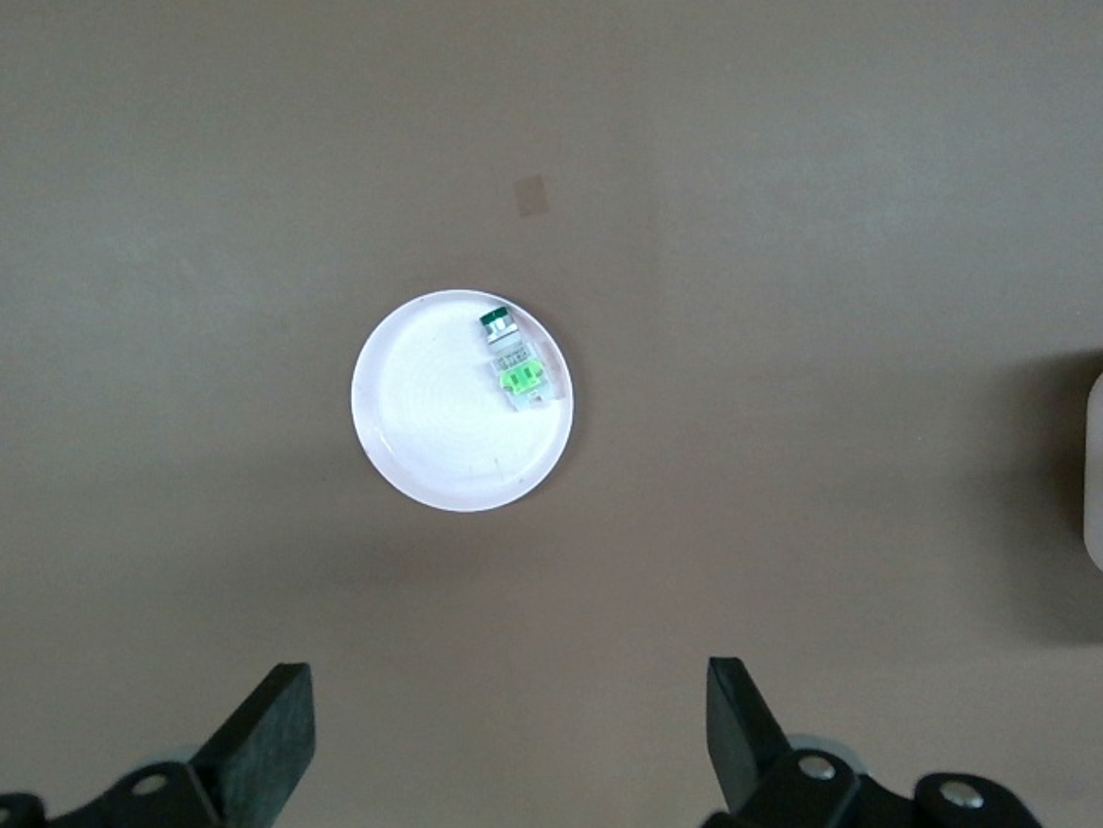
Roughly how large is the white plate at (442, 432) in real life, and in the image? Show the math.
Actual span: about 18.5 cm
Edge pixels: (383, 321), (541, 480)
Span in the image = sqrt((541 - 383)^2 + (480 - 321)^2) = 224 px
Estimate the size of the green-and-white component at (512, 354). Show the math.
Actual span: about 7.8 cm
Edge pixels: (493, 310), (533, 400)
Span in the image = sqrt((533 - 493)^2 + (400 - 310)^2) = 98 px
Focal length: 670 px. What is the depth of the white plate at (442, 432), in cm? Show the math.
Distance = focal length * actual span / span in the image = 670 * 18.5 / 224 = 55.3 cm
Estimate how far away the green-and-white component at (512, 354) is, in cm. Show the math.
Distance = focal length * actual span / span in the image = 670 * 7.8 / 98 = 53.3 cm
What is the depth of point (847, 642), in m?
0.587
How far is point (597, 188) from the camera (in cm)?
53.5
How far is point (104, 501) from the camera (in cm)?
59.8
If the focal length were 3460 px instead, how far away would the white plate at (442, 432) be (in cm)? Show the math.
Distance = focal length * actual span / span in the image = 3460 * 18.5 / 224 = 285.8 cm
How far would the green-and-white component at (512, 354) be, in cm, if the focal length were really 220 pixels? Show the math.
Distance = focal length * actual span / span in the image = 220 * 7.8 / 98 = 17.5 cm
